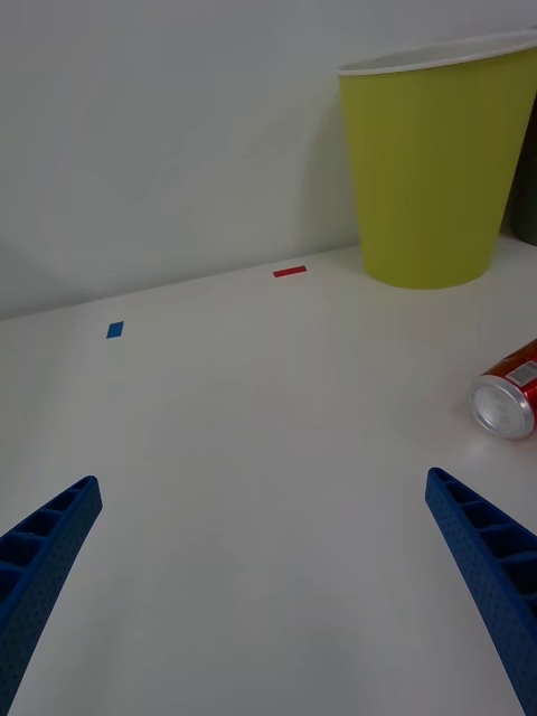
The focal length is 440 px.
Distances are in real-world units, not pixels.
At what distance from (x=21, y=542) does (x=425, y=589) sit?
22.4 centimetres

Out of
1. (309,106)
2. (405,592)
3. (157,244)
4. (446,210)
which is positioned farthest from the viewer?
(157,244)

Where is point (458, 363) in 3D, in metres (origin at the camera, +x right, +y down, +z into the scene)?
(0.177, 0.002, 0.407)

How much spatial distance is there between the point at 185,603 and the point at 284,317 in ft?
1.098

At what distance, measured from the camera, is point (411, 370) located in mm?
409

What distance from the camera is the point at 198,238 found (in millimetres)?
623

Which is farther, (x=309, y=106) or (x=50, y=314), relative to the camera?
(x=50, y=314)

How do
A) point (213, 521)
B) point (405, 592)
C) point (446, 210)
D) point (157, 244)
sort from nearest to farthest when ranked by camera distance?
1. point (405, 592)
2. point (213, 521)
3. point (446, 210)
4. point (157, 244)

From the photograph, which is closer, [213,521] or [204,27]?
[213,521]

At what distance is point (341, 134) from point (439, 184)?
18.7cm

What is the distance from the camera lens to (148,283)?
2.144 feet

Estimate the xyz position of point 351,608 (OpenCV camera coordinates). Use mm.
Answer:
(48, 141, 248)

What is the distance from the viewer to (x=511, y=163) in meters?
0.450

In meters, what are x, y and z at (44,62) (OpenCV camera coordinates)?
(-0.248, -0.332, 0.484)

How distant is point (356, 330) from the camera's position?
1.565 ft

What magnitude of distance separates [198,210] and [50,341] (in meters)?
0.264

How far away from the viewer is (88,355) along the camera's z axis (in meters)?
0.534

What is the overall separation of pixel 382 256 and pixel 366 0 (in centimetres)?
28.4

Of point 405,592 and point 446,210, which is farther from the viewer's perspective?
point 446,210

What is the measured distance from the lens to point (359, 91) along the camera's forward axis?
421 mm

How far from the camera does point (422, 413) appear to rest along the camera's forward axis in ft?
1.192

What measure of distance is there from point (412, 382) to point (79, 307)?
491mm

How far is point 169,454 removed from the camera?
373 millimetres
